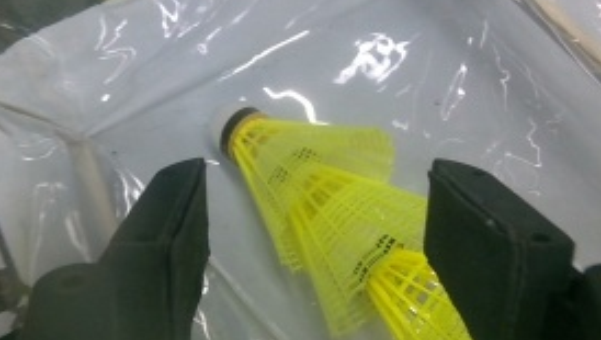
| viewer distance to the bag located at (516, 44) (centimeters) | 24.2 |
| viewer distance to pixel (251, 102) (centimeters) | 24.2 |
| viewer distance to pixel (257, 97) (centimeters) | 24.2 |
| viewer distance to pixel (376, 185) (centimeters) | 18.4 |
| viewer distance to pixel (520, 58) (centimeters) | 23.9 |
